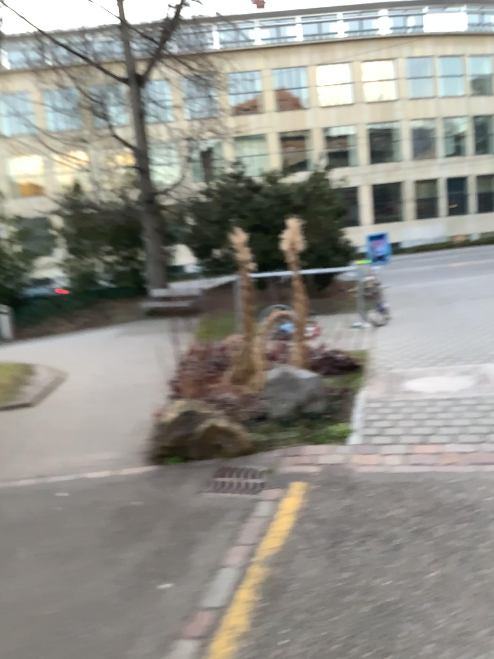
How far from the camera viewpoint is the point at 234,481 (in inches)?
148

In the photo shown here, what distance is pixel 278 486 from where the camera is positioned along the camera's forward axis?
3637mm

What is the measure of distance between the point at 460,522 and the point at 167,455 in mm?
2211

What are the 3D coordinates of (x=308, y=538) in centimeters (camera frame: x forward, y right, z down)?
(290, 33, 113)

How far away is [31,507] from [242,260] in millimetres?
2572

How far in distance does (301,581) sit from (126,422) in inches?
109

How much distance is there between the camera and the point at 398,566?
2541 millimetres

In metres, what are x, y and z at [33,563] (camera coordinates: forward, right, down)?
(2.88, -1.10, 1.25)

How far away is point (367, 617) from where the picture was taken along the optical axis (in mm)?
2211

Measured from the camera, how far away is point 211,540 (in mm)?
2984

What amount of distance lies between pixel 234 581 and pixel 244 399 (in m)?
2.46

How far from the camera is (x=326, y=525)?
3018mm

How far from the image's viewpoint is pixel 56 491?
3.80m

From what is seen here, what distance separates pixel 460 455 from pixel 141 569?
2.23 m

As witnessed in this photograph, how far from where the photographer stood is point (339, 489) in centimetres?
349

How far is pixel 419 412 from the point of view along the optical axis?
4.61 metres

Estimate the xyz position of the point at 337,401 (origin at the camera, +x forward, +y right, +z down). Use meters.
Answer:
(4.85, 0.80, 0.69)

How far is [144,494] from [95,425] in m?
1.41
